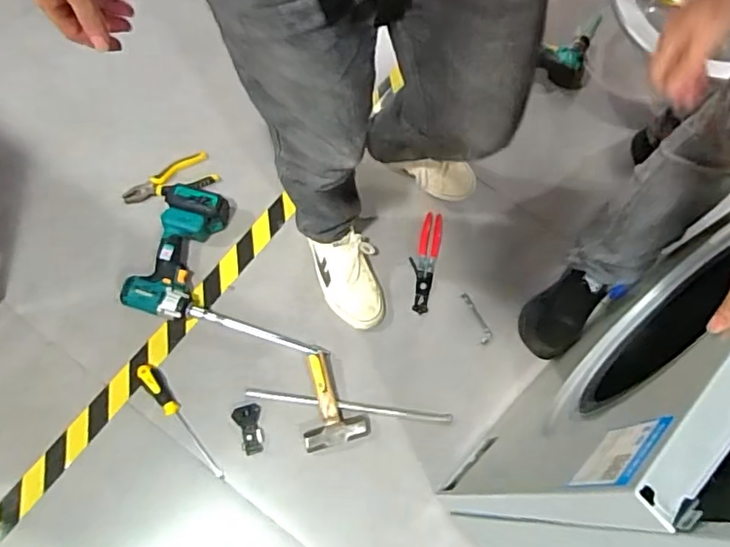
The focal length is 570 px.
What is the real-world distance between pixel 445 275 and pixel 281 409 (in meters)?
0.41

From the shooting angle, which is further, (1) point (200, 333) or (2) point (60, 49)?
(2) point (60, 49)

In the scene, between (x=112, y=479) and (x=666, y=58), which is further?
(x=112, y=479)

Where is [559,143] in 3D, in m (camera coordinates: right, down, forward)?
(0.447, -0.299, 1.310)

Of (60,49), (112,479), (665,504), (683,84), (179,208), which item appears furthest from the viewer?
(60,49)

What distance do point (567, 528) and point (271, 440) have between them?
51.3cm

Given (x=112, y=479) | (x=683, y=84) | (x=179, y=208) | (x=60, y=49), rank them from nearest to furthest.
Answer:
(x=683, y=84), (x=112, y=479), (x=179, y=208), (x=60, y=49)

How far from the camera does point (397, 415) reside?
1.03 meters

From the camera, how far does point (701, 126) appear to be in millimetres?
781

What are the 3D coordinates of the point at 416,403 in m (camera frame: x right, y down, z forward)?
(0.094, 0.238, 1.047)

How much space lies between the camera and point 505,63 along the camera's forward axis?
0.62m

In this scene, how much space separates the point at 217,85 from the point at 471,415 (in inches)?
37.72

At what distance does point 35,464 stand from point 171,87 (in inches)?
33.79

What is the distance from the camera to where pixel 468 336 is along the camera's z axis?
3.620ft

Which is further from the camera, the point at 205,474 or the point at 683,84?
the point at 205,474

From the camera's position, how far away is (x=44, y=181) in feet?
4.01

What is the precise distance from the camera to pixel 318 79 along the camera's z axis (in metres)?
0.60

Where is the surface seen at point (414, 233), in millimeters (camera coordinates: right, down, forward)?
(100, -81, 1165)

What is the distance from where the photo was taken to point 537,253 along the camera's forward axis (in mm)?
1216

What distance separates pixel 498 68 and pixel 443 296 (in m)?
0.57

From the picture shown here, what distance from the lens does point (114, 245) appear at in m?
1.17

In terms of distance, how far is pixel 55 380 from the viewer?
3.381ft

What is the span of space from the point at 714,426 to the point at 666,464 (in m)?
0.04
